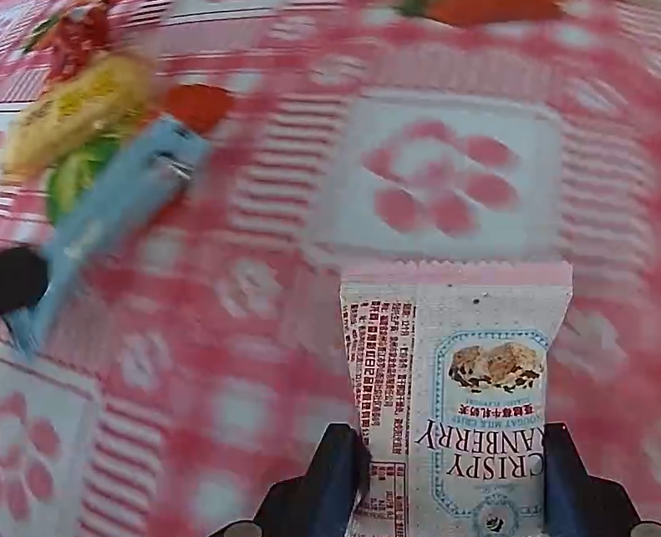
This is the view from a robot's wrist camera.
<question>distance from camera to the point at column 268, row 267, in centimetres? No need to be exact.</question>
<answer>~16 centimetres</answer>
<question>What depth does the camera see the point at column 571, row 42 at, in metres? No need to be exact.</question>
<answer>~0.17 metres</answer>
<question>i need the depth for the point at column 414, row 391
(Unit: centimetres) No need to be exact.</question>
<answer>~11 centimetres</answer>
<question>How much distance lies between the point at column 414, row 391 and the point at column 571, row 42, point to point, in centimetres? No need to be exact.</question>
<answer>~15 centimetres</answer>
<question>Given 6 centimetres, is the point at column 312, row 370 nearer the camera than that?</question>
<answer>no</answer>
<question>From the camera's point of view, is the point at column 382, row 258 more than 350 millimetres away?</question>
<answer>no</answer>
